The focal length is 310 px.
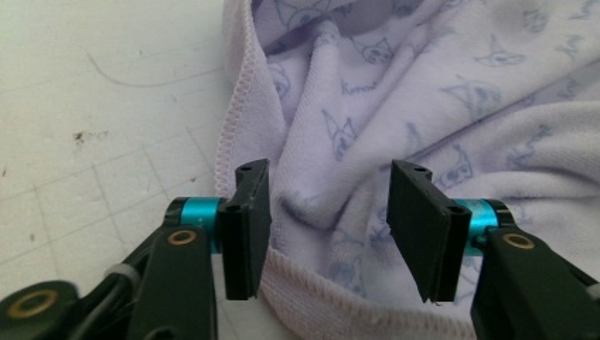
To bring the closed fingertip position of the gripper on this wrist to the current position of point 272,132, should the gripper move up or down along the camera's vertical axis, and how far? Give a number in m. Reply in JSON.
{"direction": "up", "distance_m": 0.022}

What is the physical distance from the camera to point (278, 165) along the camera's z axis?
11.0cm

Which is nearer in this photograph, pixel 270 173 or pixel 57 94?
pixel 270 173

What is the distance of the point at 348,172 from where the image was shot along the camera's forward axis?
107 mm

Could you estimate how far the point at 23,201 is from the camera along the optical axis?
0.110 meters

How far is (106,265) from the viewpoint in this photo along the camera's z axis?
0.334 ft

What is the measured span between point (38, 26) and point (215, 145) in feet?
0.406

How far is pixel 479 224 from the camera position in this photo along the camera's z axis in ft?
0.246

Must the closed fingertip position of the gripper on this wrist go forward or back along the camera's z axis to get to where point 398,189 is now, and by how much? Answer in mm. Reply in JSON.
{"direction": "back", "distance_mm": 20}

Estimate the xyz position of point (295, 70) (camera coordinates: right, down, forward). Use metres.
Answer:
(-0.003, -0.050, 0.154)

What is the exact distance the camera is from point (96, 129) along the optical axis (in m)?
0.131

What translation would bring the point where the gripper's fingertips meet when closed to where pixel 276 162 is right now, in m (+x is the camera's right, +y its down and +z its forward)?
(-0.018, -0.010, 0.002)

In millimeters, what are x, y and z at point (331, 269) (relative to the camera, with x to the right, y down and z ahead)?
(10, 31, 94)

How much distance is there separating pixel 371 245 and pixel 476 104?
0.074 meters

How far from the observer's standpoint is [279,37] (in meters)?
0.153

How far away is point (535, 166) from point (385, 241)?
0.083 m

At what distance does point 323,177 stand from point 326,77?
0.057 m

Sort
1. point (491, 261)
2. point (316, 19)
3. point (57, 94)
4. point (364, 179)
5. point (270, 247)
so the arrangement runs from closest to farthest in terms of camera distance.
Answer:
1. point (491, 261)
2. point (270, 247)
3. point (364, 179)
4. point (57, 94)
5. point (316, 19)

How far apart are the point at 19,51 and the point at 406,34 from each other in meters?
0.202

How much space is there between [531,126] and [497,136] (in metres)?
0.015

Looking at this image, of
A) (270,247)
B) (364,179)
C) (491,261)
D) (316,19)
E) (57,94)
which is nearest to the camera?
(491,261)

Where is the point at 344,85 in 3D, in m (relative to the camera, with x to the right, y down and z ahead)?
(0.022, -0.043, 0.156)

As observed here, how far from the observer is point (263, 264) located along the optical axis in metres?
0.084

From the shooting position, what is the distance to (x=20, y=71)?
0.468 ft

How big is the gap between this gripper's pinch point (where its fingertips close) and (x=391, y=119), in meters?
0.039

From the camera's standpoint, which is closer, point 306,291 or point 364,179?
point 306,291

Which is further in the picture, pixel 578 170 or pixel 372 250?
pixel 578 170
